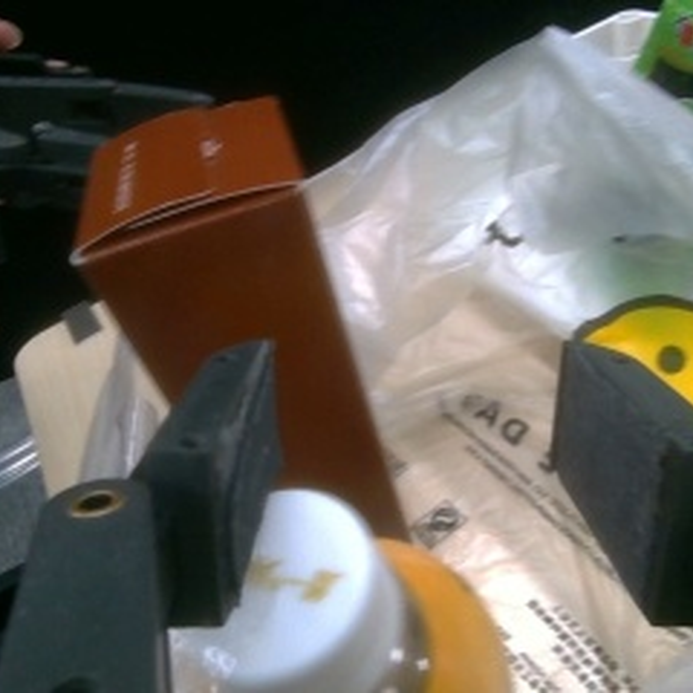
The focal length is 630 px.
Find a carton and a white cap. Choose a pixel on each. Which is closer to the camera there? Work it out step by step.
Carton: at (197, 258), depth ≈ 12.7 cm
White cap: at (313, 633), depth ≈ 8.5 cm
Compare the depths: 8.5 < 12.7
Answer: white cap
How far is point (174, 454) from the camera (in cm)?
6.8
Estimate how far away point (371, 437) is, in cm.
17.7
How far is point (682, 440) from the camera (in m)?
0.071
